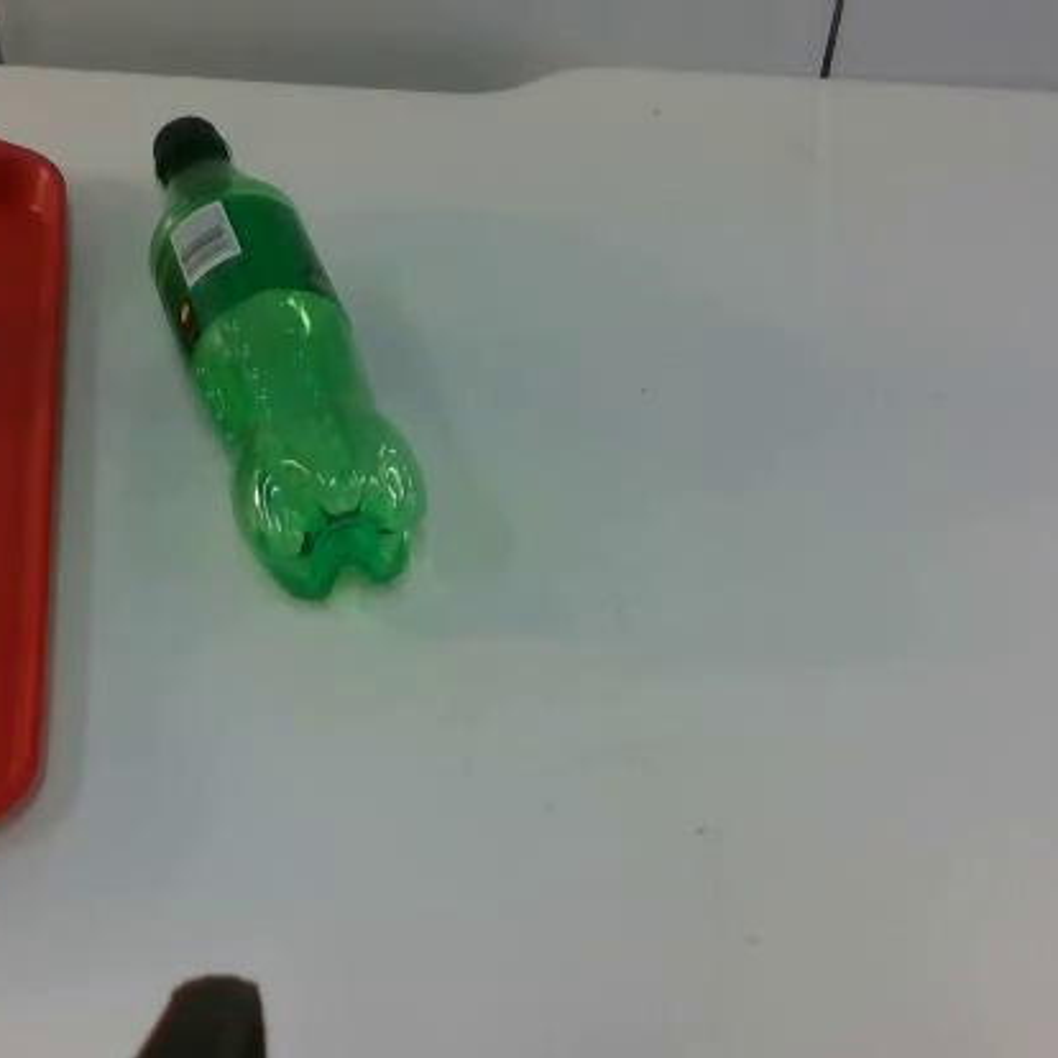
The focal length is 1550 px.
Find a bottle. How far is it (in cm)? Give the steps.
Position in the image: (325, 474)
Opposite edges: (197, 390), (347, 319)
Size in pixels = sqrt((347 - 197)^2 + (390 - 319)^2) = 166 px
Physical size ≈ 5.7 cm
Distance = focal length * physical size / size in pixels = 1550 * 5.7 / 166 = 53.2 cm
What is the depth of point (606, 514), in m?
0.538
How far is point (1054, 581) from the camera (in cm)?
51.1
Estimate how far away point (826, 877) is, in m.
0.442
